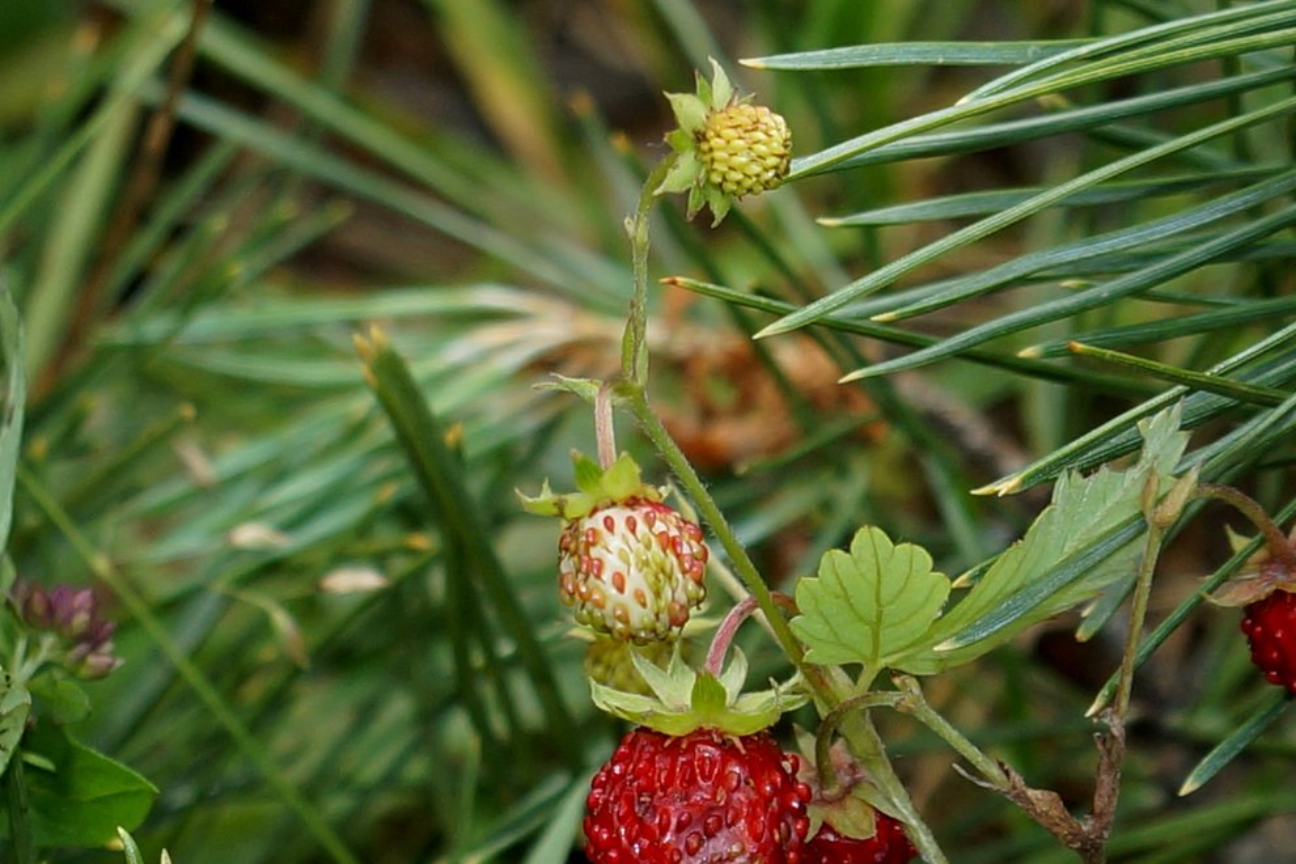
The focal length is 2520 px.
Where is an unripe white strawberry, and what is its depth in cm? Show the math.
Position in the image: (623, 555)
Edges: (574, 461), (674, 638)
Size in pixels = √((674 - 574)² + (638 - 461)²) = 203 px
Real size ≈ 1.3 cm
Depth = focal length · real size / size in pixels = 2520 · 1.3 / 203 = 16.1 cm
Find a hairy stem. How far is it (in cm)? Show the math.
Position in the image: (642, 278)
Edges: (631, 382), (669, 152)
Size in pixels = √((669 - 631)² + (382 - 152)²) = 233 px
Real size ≈ 1.5 cm
Depth = focal length · real size / size in pixels = 2520 · 1.5 / 233 = 16.2 cm
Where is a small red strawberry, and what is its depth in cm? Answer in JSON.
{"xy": [694, 807], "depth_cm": 16.1}
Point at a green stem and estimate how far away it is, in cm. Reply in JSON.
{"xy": [851, 723], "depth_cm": 16.6}
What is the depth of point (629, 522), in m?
0.158
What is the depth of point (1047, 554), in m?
0.158
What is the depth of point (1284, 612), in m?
0.175
